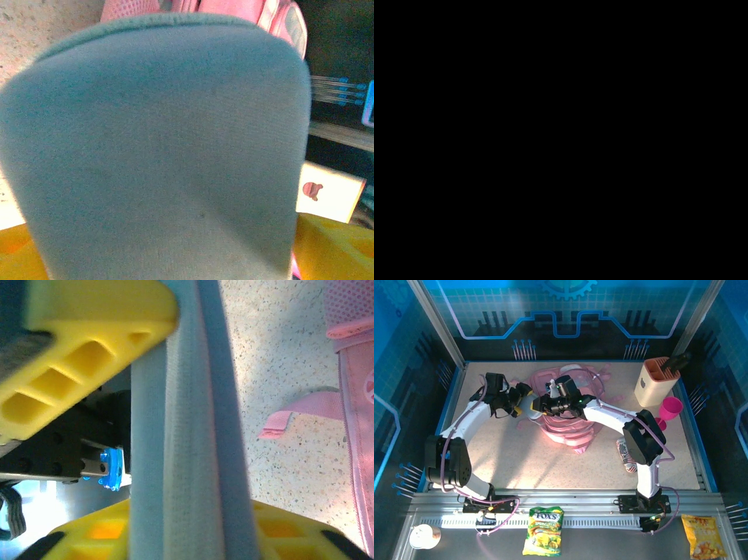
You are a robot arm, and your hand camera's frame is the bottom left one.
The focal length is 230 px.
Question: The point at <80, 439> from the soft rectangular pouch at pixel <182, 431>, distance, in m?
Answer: 0.095 meters

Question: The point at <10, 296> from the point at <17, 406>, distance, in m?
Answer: 0.029 meters

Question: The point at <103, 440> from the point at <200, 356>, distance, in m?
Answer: 0.111 meters

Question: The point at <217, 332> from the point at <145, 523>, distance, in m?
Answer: 0.055 meters

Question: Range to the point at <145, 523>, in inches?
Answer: 2.2 inches

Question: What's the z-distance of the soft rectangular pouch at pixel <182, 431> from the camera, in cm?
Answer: 5.5 centimeters

